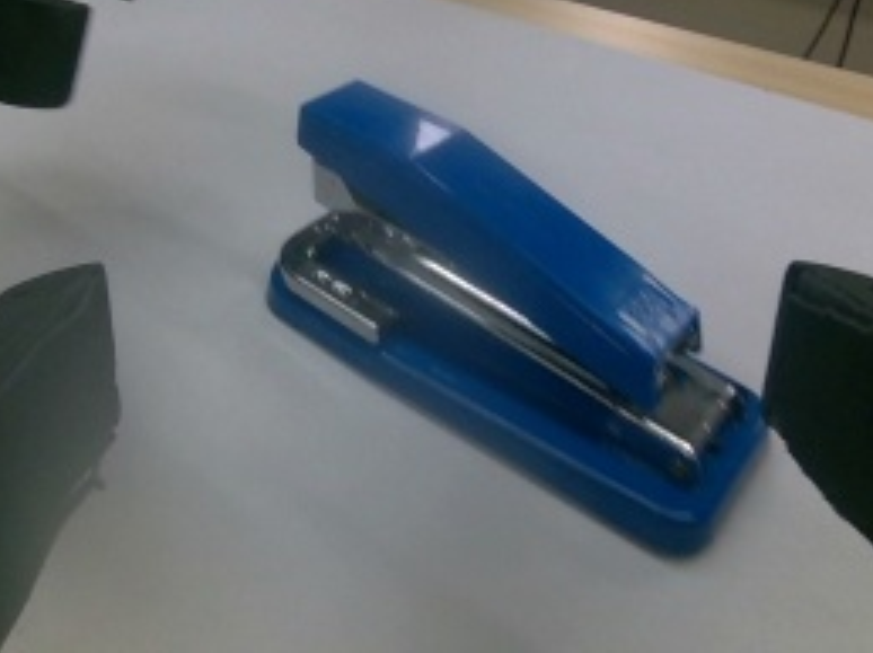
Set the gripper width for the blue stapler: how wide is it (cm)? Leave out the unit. 5.9
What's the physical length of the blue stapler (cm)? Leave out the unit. 12.7
